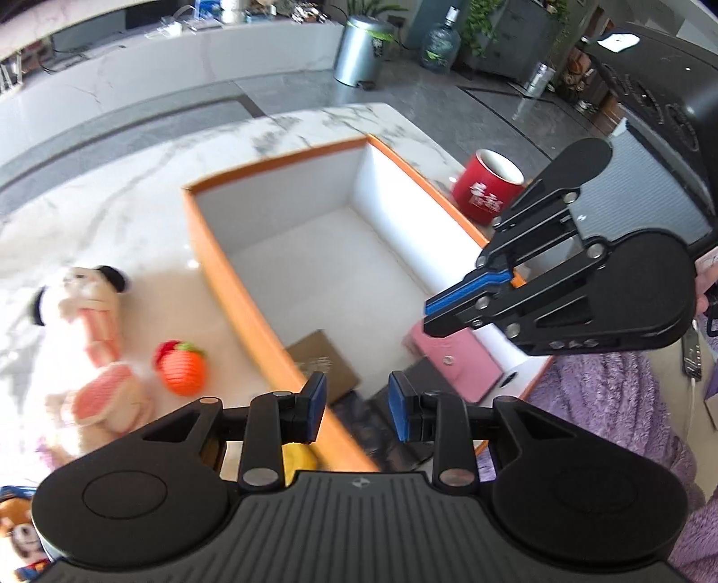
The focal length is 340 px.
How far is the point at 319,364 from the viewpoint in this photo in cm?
26.3

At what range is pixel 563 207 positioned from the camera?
5.98 inches

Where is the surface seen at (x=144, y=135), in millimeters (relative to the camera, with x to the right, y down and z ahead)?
(-853, -654, 1006)

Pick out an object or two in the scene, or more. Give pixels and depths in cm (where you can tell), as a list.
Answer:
- brown booklet (325, 358): 26.8 cm
- purple blanket (619, 403): 21.9 cm
- red mug (486, 186): 43.7 cm
- pink case (457, 363): 31.9 cm
- small bear toy (17, 533)
- orange-edged white box (210, 233)

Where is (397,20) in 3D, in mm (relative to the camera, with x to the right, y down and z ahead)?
(273, -2012, 1772)

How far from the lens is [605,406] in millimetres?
226

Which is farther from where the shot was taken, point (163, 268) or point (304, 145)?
point (304, 145)

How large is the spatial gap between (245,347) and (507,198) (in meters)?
0.404

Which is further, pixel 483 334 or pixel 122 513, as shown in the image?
pixel 483 334

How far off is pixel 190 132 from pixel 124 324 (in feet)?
3.664

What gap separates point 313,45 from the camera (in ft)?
4.712

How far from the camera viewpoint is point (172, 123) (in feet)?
3.536

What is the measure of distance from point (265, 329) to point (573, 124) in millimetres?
3938

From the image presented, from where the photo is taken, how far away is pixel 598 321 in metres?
0.107

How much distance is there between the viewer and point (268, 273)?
34.7 centimetres

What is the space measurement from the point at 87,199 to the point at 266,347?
38.5cm

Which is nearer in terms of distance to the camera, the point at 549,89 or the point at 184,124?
the point at 184,124

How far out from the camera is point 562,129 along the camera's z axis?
2.392 metres
